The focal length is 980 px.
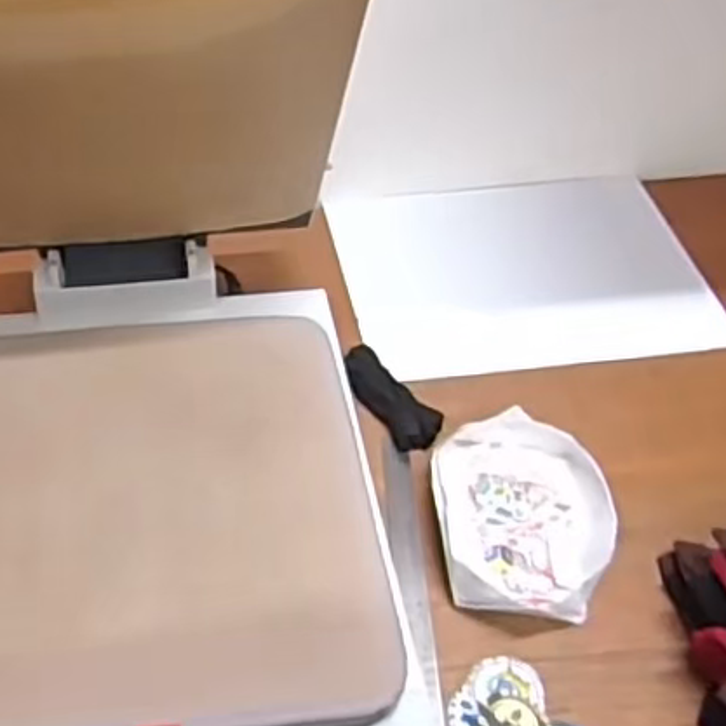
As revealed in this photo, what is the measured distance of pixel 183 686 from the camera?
29.19 inches

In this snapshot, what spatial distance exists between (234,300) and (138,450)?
0.212 m

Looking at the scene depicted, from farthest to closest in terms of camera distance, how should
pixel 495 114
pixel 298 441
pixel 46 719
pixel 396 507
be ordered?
pixel 495 114, pixel 396 507, pixel 298 441, pixel 46 719

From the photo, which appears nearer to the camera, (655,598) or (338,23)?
(338,23)

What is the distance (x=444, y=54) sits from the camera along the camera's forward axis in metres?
1.381

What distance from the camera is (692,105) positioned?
4.790 feet

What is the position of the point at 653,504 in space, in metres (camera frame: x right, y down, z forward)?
(0.281, 0.134, 1.039)

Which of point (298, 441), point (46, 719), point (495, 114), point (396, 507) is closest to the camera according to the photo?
point (46, 719)

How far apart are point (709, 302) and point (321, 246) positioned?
457 mm

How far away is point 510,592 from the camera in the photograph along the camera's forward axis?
35.28 inches

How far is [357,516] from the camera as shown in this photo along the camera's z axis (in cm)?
85.3

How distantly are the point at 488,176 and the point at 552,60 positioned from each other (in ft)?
0.612

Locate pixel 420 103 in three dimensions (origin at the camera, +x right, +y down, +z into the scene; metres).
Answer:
(0.081, -0.374, 1.407)

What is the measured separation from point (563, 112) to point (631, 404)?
51.0 cm

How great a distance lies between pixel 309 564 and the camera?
0.798m

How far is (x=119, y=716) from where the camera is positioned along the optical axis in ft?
2.390

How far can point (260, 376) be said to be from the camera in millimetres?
945

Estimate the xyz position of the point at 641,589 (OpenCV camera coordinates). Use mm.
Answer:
(247, 201, 964)

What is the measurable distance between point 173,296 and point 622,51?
789mm

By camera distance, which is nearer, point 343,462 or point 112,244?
point 343,462

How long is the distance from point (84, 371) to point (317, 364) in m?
0.229

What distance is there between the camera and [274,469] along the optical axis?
33.98 inches

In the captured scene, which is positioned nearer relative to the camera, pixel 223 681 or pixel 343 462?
pixel 223 681
